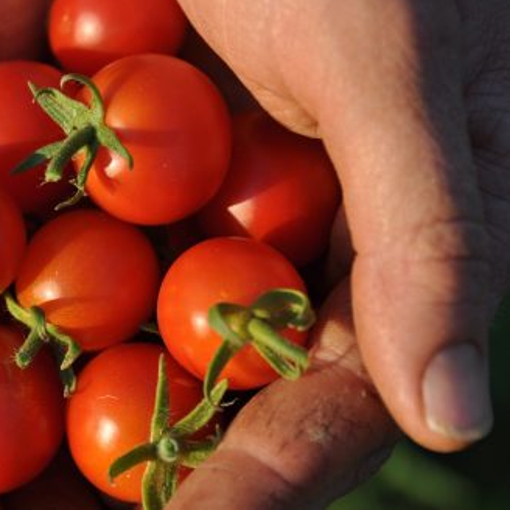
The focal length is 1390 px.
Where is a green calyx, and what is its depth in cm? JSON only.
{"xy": [76, 134], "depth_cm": 25.3}
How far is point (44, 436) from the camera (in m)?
0.264
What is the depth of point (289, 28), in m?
0.255
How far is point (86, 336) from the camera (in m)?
0.263
